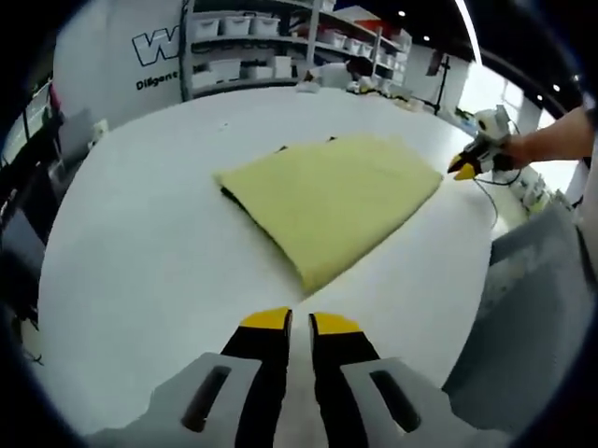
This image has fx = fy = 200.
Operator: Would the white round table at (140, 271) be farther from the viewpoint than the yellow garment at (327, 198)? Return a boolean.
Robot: false
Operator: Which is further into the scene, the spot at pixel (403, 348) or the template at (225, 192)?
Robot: the template at (225, 192)
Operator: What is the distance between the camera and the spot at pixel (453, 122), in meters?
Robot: 2.186 meters
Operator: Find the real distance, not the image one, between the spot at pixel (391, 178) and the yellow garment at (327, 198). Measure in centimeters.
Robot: 13.8 centimeters
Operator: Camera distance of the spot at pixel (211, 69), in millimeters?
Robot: 1493 millimeters
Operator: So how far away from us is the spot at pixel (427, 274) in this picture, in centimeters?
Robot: 17.9 centimeters
